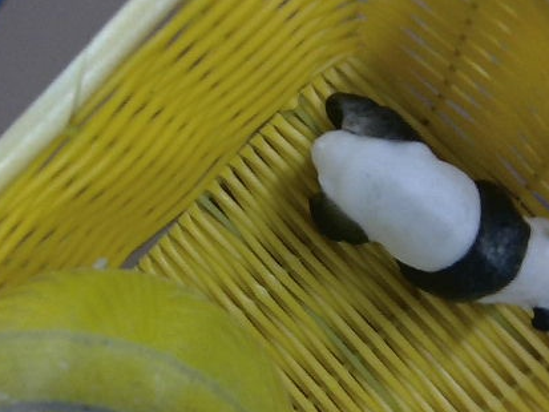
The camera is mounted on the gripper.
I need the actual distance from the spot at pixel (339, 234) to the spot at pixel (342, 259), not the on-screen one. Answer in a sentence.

Measured point to point, the spot at pixel (339, 234) and the spot at pixel (342, 259) are 1.4 centimeters apart.

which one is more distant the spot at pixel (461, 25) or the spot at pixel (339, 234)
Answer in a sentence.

Between the spot at pixel (461, 25) and the spot at pixel (339, 234), the one lying at greater depth is the spot at pixel (339, 234).

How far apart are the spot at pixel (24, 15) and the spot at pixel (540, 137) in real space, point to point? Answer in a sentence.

The spot at pixel (24, 15) and the spot at pixel (540, 137) are 19.6 centimeters apart.

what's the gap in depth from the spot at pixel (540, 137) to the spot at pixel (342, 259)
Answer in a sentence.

The depth of the spot at pixel (342, 259) exceeds that of the spot at pixel (540, 137) by 4.5 centimeters.

